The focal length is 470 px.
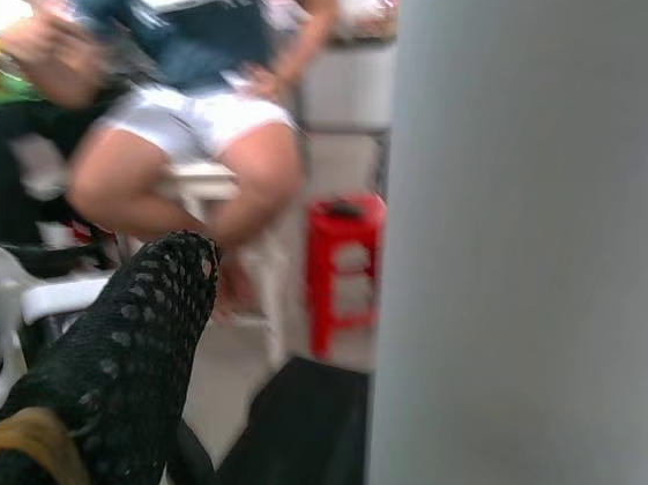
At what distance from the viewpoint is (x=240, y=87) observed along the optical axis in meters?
0.918

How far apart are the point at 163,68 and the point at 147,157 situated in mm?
196

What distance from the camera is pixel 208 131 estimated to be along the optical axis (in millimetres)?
903

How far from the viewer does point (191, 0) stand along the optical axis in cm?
86.1

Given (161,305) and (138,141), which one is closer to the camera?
(161,305)

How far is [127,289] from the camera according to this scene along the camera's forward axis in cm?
6.7

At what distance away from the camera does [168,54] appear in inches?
35.35

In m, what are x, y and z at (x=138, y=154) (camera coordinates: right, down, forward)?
(-0.344, -0.163, 0.851)

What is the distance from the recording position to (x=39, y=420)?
70mm

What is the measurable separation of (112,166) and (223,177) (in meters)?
0.201

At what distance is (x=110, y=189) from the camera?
848 millimetres

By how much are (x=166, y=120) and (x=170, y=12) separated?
0.204m

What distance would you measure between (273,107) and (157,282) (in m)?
0.896

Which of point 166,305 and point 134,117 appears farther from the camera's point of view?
point 134,117

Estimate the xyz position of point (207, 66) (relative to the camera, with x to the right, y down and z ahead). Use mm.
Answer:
(-229, -345, 901)

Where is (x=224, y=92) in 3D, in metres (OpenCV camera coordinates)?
(-0.197, -0.297, 0.916)

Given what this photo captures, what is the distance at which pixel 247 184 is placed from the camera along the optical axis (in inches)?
34.98

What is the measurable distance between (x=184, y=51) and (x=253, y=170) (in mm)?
272

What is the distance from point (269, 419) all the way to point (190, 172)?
65.9cm

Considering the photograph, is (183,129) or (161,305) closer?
(161,305)

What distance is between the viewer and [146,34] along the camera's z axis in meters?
0.883
